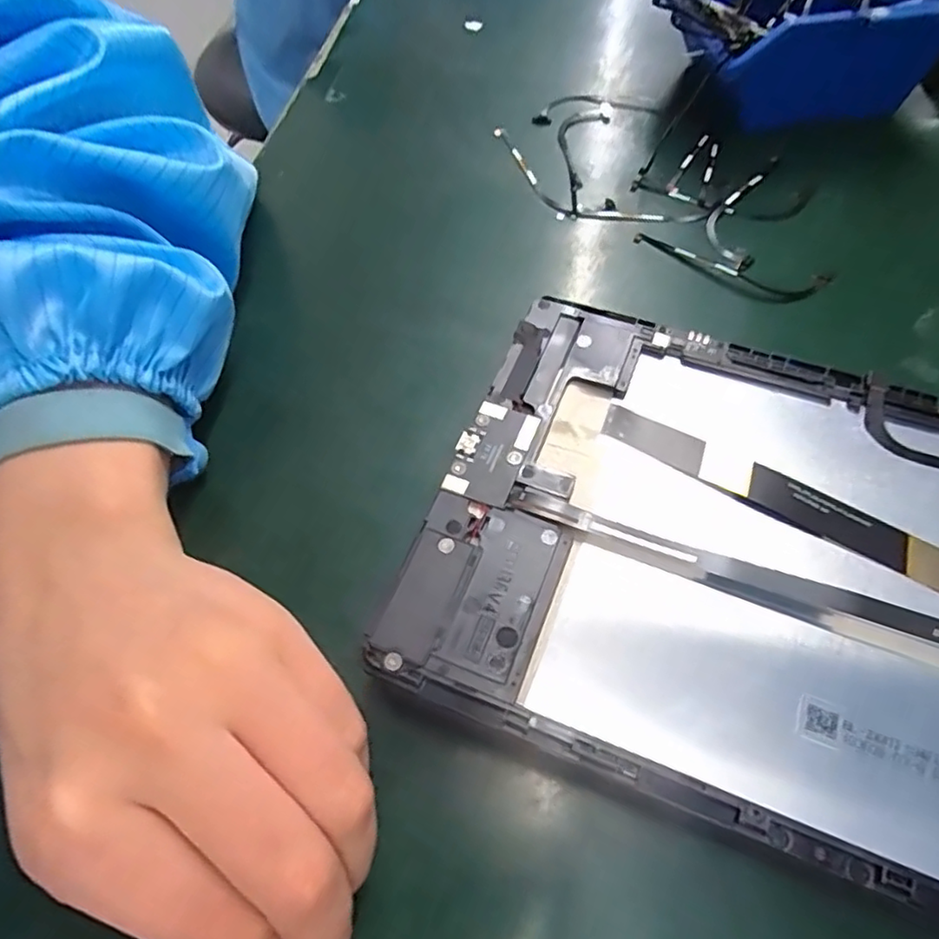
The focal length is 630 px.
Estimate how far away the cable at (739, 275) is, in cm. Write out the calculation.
Edges: (632, 240), (828, 285)
Real size: about 9.1 cm
Apparent size = sqrt((828 - 632)^2 + (285 - 240)^2) = 201 px
Depth = focal length * real size / apparent size = 630 * 9.1 / 201 = 28.5 cm
